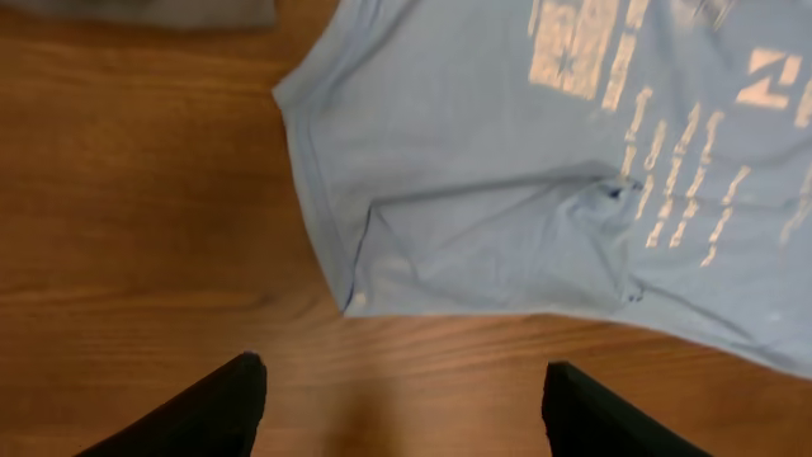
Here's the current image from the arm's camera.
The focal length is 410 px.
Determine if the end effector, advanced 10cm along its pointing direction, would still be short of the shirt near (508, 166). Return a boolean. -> True
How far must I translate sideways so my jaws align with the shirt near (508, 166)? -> Around 7cm to the right.
